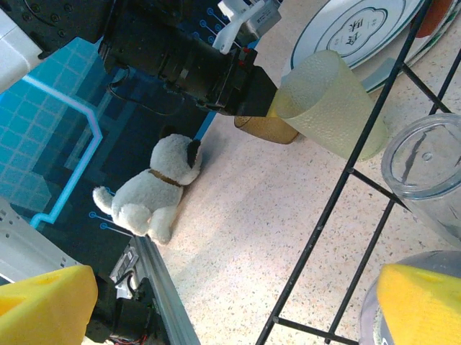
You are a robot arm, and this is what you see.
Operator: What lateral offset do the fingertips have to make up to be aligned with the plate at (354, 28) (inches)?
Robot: 6.9in to the right, roughly.
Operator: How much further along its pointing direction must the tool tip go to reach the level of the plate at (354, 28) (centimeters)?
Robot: About 38.8cm.
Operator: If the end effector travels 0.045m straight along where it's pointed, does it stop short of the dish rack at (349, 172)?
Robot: Yep.
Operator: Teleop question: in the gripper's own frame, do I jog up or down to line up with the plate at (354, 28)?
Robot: You'd move up.
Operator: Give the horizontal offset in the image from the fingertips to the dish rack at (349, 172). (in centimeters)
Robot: 7.7cm to the right or so.
